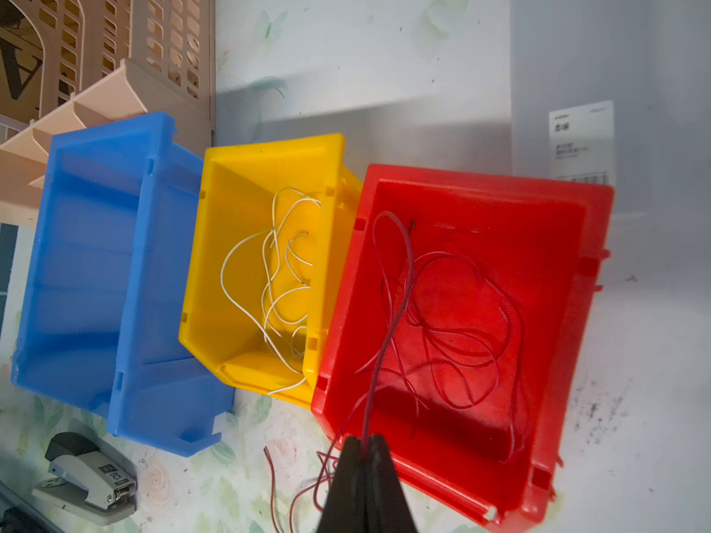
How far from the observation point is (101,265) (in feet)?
0.981

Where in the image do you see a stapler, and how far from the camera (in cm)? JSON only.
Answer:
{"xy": [87, 475], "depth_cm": 33.3}

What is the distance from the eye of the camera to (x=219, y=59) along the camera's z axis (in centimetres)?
36.9

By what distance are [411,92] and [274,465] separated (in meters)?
0.333

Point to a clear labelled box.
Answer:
[582, 142]

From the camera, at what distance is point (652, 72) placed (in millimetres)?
197

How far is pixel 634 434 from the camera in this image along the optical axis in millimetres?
176

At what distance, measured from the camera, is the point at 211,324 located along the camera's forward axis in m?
0.242

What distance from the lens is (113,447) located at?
360 mm

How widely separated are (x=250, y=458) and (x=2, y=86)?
450mm

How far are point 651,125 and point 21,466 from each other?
0.808m

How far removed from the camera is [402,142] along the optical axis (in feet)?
0.856

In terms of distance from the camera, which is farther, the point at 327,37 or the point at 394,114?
the point at 327,37

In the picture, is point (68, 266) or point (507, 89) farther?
point (68, 266)

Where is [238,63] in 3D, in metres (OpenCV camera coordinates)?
(-0.135, -0.219, 0.355)

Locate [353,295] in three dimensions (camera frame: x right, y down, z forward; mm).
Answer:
(-1, 16, 178)

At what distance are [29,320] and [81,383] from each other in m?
0.071

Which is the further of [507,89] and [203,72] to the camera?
[203,72]

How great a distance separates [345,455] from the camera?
81 mm
